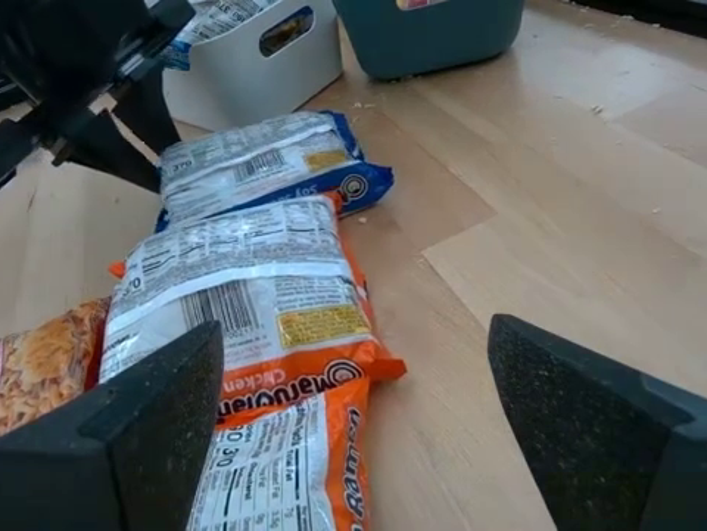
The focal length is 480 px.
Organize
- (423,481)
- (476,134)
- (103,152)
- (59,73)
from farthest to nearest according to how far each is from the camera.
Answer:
(476,134) → (103,152) → (59,73) → (423,481)

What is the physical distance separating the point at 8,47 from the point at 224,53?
13.5 centimetres

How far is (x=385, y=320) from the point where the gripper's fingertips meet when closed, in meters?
0.124

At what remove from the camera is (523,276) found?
23.6 cm

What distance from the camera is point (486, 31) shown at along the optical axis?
36.3cm

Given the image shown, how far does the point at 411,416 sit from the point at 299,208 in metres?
0.117

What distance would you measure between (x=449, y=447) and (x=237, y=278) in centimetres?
11.1

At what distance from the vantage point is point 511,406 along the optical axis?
3.79 inches

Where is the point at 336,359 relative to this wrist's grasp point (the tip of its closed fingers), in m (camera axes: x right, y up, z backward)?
(-0.007, -0.015, -0.065)

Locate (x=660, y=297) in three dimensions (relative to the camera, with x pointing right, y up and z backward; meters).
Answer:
(0.130, -0.014, -0.214)

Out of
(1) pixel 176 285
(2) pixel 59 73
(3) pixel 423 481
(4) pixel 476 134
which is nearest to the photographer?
(3) pixel 423 481

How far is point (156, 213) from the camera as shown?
1.093ft

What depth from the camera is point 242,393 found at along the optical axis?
0.574 feet

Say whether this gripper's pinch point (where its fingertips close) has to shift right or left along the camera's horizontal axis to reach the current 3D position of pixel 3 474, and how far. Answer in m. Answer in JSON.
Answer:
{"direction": "left", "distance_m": 0.032}

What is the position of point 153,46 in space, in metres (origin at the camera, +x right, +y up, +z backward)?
(-0.125, 0.137, -0.285)

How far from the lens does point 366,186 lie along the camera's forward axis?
27.5cm

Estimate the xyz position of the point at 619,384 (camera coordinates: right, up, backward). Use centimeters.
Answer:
(3.9, -1.7, -7.3)

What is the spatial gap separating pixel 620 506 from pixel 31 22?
0.973 ft

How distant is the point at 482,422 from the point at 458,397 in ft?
0.044

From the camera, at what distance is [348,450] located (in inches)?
5.43

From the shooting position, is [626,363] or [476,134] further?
[476,134]

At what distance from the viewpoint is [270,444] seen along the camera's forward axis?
14.4 centimetres

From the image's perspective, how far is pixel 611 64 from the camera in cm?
34.4

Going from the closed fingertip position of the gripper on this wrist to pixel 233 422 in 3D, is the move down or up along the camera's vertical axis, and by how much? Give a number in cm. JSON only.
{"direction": "down", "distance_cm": 3.7}

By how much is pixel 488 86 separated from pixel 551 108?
54 mm

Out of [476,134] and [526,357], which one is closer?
[526,357]

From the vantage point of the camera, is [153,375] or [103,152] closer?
[153,375]
